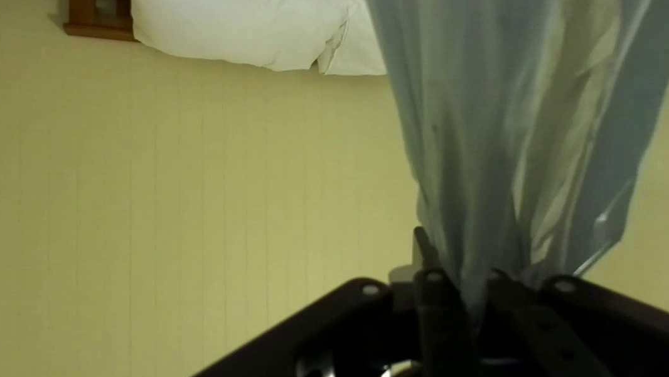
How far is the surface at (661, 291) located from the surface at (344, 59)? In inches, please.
About 66.7 in, straight-line.
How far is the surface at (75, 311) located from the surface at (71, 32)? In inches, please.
About 37.5 in, straight-line.
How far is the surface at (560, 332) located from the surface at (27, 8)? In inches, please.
About 77.2 in, straight-line.
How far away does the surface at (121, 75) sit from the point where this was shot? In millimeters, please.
I'd estimate 1693 mm.
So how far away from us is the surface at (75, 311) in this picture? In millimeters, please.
The depth is 1570 mm.
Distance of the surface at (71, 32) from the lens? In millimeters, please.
Looks like 1641 mm.
